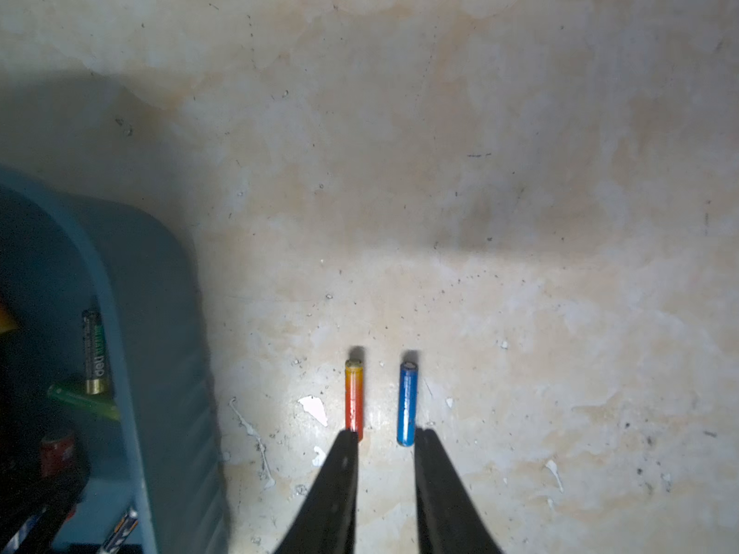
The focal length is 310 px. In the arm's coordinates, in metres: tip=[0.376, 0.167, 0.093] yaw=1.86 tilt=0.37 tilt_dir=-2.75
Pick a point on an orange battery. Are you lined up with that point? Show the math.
Orange battery: at (352, 366)
Going straight down, the gripper lands at: (378, 355)
Offset right in the image ≈ -0.013 m
Offset up in the image ≈ -0.002 m
Image right, in the arm's axes = (cos(yaw), sin(yaw)) = (cos(1.86), sin(1.86)) = (-0.285, 0.958)
Image up, in the arm's axes = (-sin(yaw), cos(yaw)) = (-0.958, -0.285)
Move = offset right × image right + offset up × image up = -0.013 × (-0.285, 0.958) + (-0.002) × (-0.958, -0.285) = (0.006, -0.012) m
Target = tip + move = (0.376, 0.167) + (0.006, -0.012) = (0.382, 0.155) m
Length of the move = √(0.006² + (-0.012)²) = 0.013 m
Lined up (within 0.02 m)? 0.013 < 0.02, so yes
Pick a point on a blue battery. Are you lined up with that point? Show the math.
Blue battery: at (407, 368)
Going straight down, the gripper lands at: (378, 355)
Offset right in the image ≈ 0.017 m
Offset up in the image ≈ -0.004 m
Image right, in the arm's axes = (cos(yaw), sin(yaw)) = (cos(1.86), sin(1.86)) = (-0.285, 0.958)
Image up, in the arm's axes = (-sin(yaw), cos(yaw)) = (-0.958, -0.285)
Move = offset right × image right + offset up × image up = 0.017 × (-0.285, 0.958) + (-0.004) × (-0.958, -0.285) = (-0.001, 0.017) m
Target = tip + move = (0.376, 0.167) + (-0.001, 0.017) = (0.375, 0.184) m
Length of the move = √((-0.001)² + 0.017²) = 0.017 m
Lined up (within 0.02 m)? 0.017 < 0.02, so yes
